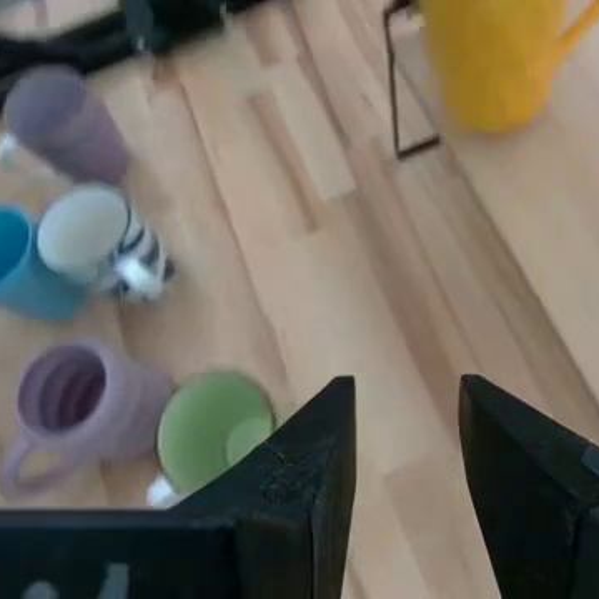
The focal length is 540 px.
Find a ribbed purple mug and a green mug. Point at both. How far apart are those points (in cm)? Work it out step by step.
Ribbed purple mug: pixel (79, 393), depth: about 46.4 cm
Green mug: pixel (217, 423), depth: about 43.7 cm
Gap across the image: about 12.9 cm
Depth gap = 46.4 - 43.7 = 2.7 cm
Straight-line distance = sqrt(gap across the image^2 + depth gap^2) = sqrt(12.9^2 + 2.7^2) = 13.2 cm
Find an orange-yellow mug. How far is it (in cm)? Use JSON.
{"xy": [501, 44], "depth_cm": 29.7}
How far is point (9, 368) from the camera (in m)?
0.533
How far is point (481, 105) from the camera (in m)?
0.352
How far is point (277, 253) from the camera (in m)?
0.540
